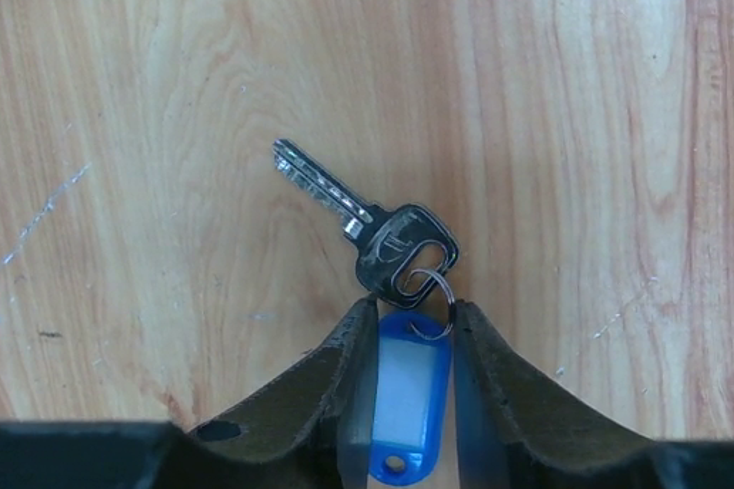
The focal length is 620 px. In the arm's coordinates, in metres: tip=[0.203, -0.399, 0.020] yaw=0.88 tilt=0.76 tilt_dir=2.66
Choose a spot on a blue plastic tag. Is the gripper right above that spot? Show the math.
Blue plastic tag: pixel (413, 358)
Going straight down, the gripper lands at: (416, 312)
Error right in the picture: about 0.001 m
Error up in the picture: about -0.009 m
Picture right, in the arm's axes = (cos(yaw), sin(yaw)) = (cos(0.88), sin(0.88)) = (0.637, 0.771)
Picture up, in the arm's axes = (-sin(yaw), cos(yaw)) = (-0.771, 0.637)
Move = error right * picture right + error up * picture up = 0.001 * (0.637, 0.771) + (-0.009) * (-0.771, 0.637) = (0.008, -0.005) m
Target = tip + move = (0.203, -0.399) + (0.008, -0.005) = (0.211, -0.404) m
Length of the move = sqrt(0.008^2 + (-0.005)^2) = 0.009 m
Lined up (within 0.02 m)? 0.009 < 0.02, so yes
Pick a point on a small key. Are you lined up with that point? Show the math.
Small key: pixel (387, 235)
Going straight down, the gripper lands at: (416, 312)
Error right in the picture: about -0.007 m
Error up in the picture: about 0.018 m
Picture right, in the arm's axes = (cos(yaw), sin(yaw)) = (cos(0.88), sin(0.88)) = (0.637, 0.771)
Picture up, in the arm's axes = (-sin(yaw), cos(yaw)) = (-0.771, 0.637)
Move = error right * picture right + error up * picture up = -0.007 * (0.637, 0.771) + 0.018 * (-0.771, 0.637) = (-0.018, 0.006) m
Target = tip + move = (0.203, -0.399) + (-0.018, 0.006) = (0.185, -0.393) m
Length of the move = sqrt((-0.018)^2 + 0.006^2) = 0.019 m
Lined up (within 0.02 m)? 0.019 < 0.02, so yes
